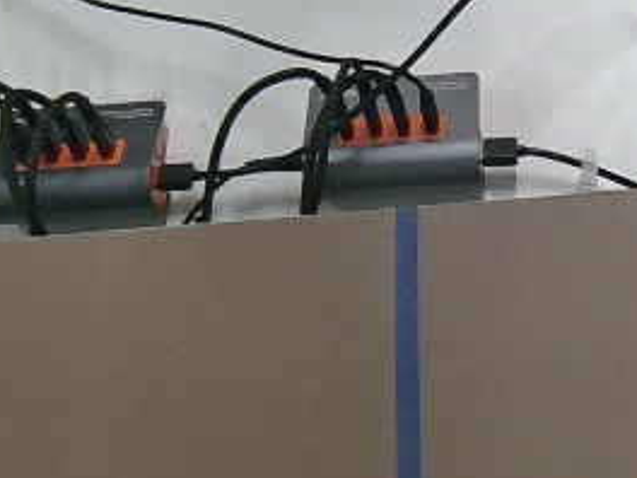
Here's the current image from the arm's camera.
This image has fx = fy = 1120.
The surface at (283, 305) has a depth from the camera of 48.7 centimetres.
Looking through the camera, the surface at (517, 353) is about 45.6 centimetres away.
The picture puts the surface at (240, 203) at a depth of 62.0 centimetres.
